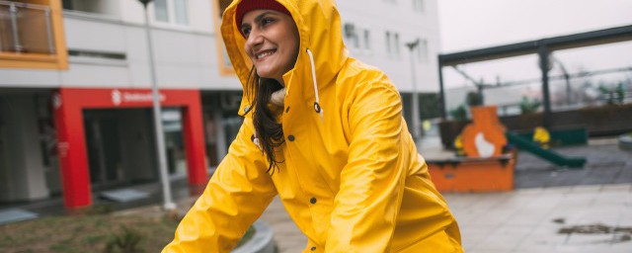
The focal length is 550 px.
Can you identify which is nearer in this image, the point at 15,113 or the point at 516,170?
the point at 516,170

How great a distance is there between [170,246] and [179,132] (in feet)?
66.4

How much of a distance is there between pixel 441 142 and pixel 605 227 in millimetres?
17631

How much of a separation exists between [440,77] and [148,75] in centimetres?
887

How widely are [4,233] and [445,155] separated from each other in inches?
639

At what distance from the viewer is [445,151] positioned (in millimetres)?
22922

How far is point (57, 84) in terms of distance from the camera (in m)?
14.0

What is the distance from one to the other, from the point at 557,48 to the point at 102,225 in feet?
40.2

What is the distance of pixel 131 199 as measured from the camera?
1493 centimetres

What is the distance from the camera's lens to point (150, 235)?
21.9ft

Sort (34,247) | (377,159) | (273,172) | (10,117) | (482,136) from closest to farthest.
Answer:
(377,159), (273,172), (34,247), (482,136), (10,117)

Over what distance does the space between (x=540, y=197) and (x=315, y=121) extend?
852 cm

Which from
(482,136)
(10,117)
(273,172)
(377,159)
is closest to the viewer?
(377,159)

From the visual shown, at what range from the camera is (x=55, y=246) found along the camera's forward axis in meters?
6.18

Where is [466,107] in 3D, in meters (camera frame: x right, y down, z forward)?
(6.61, -0.85, 24.36)

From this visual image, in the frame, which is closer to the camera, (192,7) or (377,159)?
(377,159)

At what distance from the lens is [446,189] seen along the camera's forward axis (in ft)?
36.6

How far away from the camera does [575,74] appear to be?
75.0ft

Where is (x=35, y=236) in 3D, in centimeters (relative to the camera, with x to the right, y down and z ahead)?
(-341, 134, 674)

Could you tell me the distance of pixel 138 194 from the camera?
617 inches

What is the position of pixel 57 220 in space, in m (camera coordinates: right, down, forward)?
(-3.68, 1.34, 7.91)

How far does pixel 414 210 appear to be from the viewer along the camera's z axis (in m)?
1.92

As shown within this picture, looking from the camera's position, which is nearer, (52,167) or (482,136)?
(482,136)
